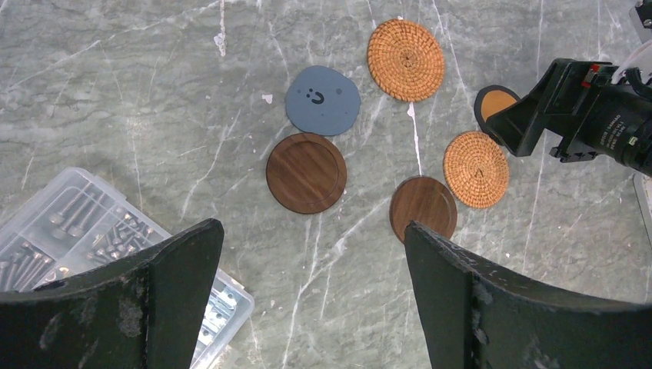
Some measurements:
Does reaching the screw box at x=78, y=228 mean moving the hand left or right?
Left
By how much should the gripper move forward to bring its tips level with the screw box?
Around 7.7 centimetres
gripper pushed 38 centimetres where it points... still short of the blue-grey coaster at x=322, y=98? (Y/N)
N
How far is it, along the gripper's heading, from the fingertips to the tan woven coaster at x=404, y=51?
Around 31.5 centimetres
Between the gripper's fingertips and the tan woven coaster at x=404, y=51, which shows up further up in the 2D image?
The tan woven coaster at x=404, y=51
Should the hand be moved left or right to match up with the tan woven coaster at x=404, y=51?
Right
